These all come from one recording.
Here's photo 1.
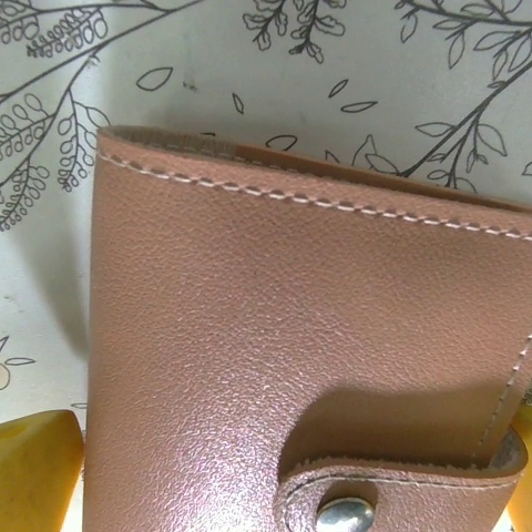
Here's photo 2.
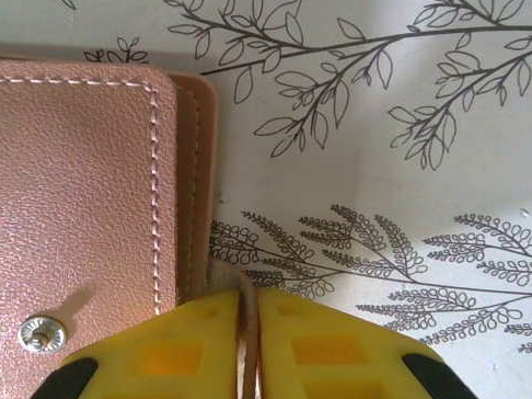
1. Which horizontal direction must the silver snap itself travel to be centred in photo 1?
left
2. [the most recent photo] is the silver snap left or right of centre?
left
